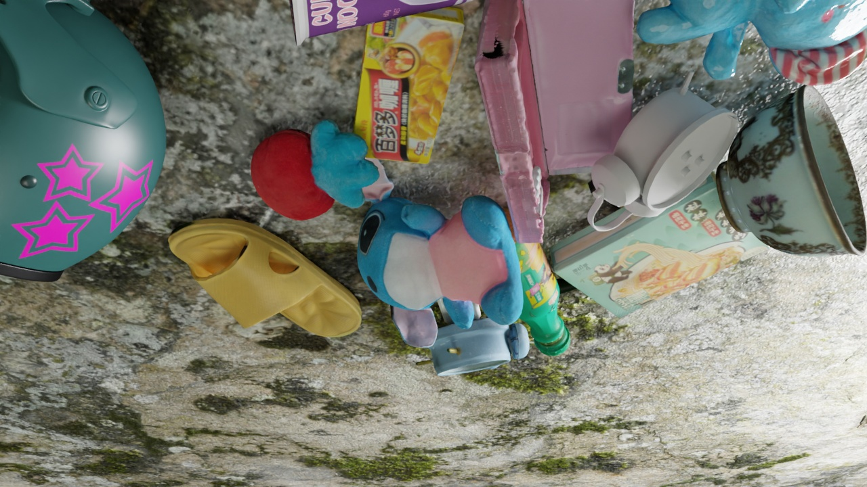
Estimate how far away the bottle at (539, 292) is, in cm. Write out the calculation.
Endpoints: (526, 243), (551, 355)
True size ≈ 13.5 cm
Size in the image = √((551 − 526)² + (355 − 243)²) = 115 px
Focal length ≈ 620 px
Depth = focal length × true size / size in the image = 620 × 13.5 / 115 = 72.8 cm
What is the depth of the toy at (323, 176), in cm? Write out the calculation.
Endpoints: (258, 194), (377, 165)
True size ≈ 11.4 cm
Size in the image = √((377 − 258)² + (194 − 165)²) = 122 px
Depth = focal length × true size / size in the image = 620 × 11.4 / 122 = 57.9 cm
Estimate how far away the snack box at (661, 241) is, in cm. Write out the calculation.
Endpoints: (554, 273), (718, 196)
True size ≈ 20.4 cm
Size in the image = √((718 − 554)² + (273 − 196)²) = 181 px
Depth = focal length × true size / size in the image = 620 × 20.4 / 181 = 69.9 cm
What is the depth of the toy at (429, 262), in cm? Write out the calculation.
Endpoints: (359, 270), (519, 270)
True size ≈ 16.2 cm
Size in the image = 519 − 359 = 160 px
Depth = focal length × true size / size in the image = 620 × 16.2 / 160 = 62.8 cm
